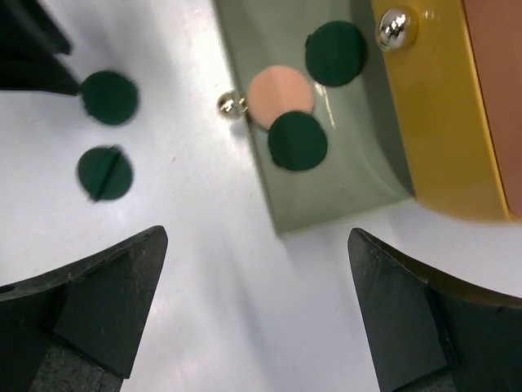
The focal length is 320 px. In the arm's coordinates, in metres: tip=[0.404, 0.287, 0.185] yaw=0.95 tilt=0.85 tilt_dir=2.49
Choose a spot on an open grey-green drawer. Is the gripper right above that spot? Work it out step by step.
Open grey-green drawer: pixel (342, 188)
Where the gripper would land: (257, 210)
Gap right in the image ≈ 0.068 m
Gap up in the image ≈ 0.022 m
Image right, in the arm's axes = (cos(yaw), sin(yaw)) = (cos(0.95), sin(0.95)) = (0.582, 0.813)
Image up, in the arm's axes = (-sin(yaw), cos(yaw)) = (-0.813, 0.582)
Move = gap right · image right + gap up · image up = 0.068 · (0.582, 0.813) + 0.022 · (-0.813, 0.582) = (0.022, 0.068) m
Target = tip + move = (0.404, 0.287) + (0.022, 0.068) = (0.426, 0.355) m
Distance to move = √(0.022² + 0.068²) = 0.071 m
Lined up (within 0.02 m)? 0.071 ≥ 0.02, so no
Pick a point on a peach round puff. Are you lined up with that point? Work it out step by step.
Peach round puff: pixel (277, 91)
Where the gripper would land: (257, 210)
Gap right in the image ≈ 0.017 m
Gap up in the image ≈ 0.105 m
Image right, in the arm's axes = (cos(yaw), sin(yaw)) = (cos(0.95), sin(0.95)) = (0.582, 0.813)
Image up, in the arm's axes = (-sin(yaw), cos(yaw)) = (-0.813, 0.582)
Move = gap right · image right + gap up · image up = 0.017 · (0.582, 0.813) + 0.105 · (-0.813, 0.582) = (-0.075, 0.075) m
Target = tip + move = (0.404, 0.287) + (-0.075, 0.075) = (0.329, 0.362) m
Distance to move = √((-0.075)² + 0.075²) = 0.106 m
Lined up (within 0.02 m)? 0.106 ≥ 0.02, so no
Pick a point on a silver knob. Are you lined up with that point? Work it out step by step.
Silver knob: pixel (395, 26)
Where the gripper would land: (257, 210)
Gap right in the image ≈ 0.072 m
Gap up in the image ≈ 0.108 m
Image right, in the arm's axes = (cos(yaw), sin(yaw)) = (cos(0.95), sin(0.95)) = (0.582, 0.813)
Image up, in the arm's axes = (-sin(yaw), cos(yaw)) = (-0.813, 0.582)
Move = gap right · image right + gap up · image up = 0.072 · (0.582, 0.813) + 0.108 · (-0.813, 0.582) = (-0.046, 0.121) m
Target = tip + move = (0.404, 0.287) + (-0.046, 0.121) = (0.358, 0.408) m
Distance to move = √((-0.046)² + 0.121²) = 0.129 m
Lined up (within 0.02 m)? 0.129 ≥ 0.02, so no
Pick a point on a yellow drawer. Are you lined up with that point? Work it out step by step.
Yellow drawer: pixel (436, 122)
Where the gripper would land: (257, 210)
Gap right in the image ≈ 0.097 m
Gap up in the image ≈ 0.058 m
Image right, in the arm's axes = (cos(yaw), sin(yaw)) = (cos(0.95), sin(0.95)) = (0.582, 0.813)
Image up, in the arm's axes = (-sin(yaw), cos(yaw)) = (-0.813, 0.582)
Move = gap right · image right + gap up · image up = 0.097 · (0.582, 0.813) + 0.058 · (-0.813, 0.582) = (0.009, 0.113) m
Target = tip + move = (0.404, 0.287) + (0.009, 0.113) = (0.413, 0.400) m
Distance to move = √(0.009² + 0.113²) = 0.113 m
Lined up (within 0.02 m)? 0.113 ≥ 0.02, so no
